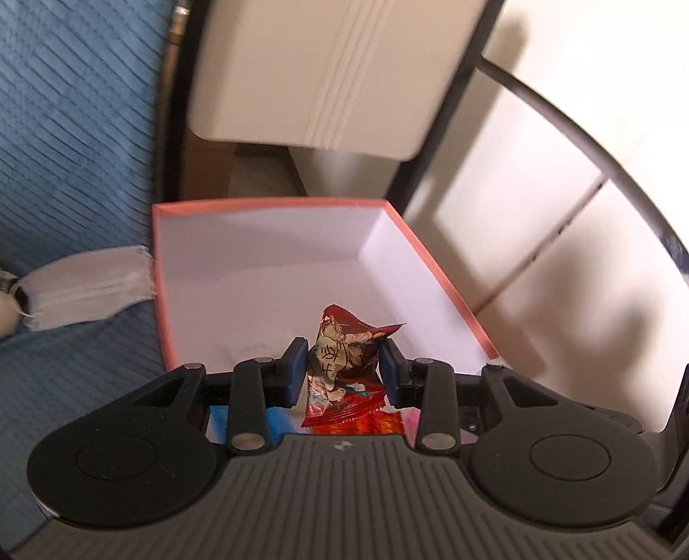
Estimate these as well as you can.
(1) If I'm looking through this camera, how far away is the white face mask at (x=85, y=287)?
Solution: 0.276 m
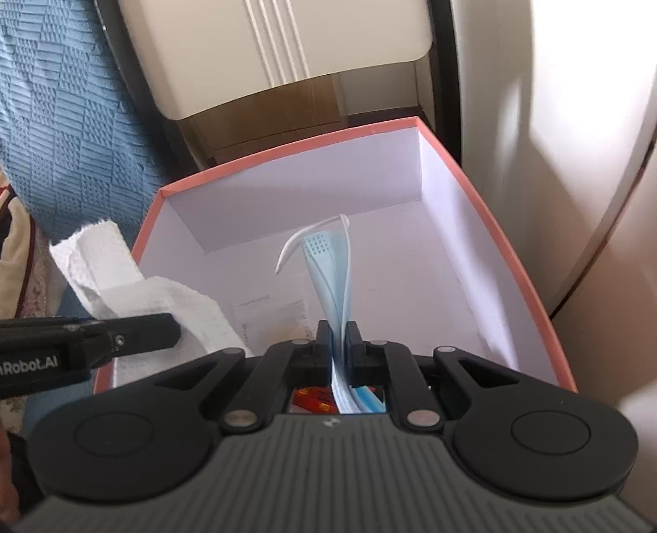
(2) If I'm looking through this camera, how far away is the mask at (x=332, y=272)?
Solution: 0.138 m
